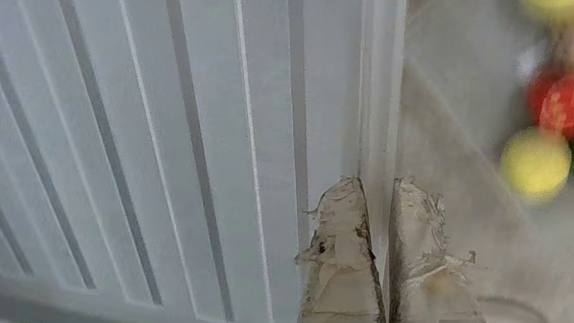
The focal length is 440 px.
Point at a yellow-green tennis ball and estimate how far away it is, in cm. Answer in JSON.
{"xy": [537, 156], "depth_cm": 41.1}
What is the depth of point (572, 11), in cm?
33.9
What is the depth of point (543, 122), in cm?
39.4
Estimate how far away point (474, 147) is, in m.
0.471
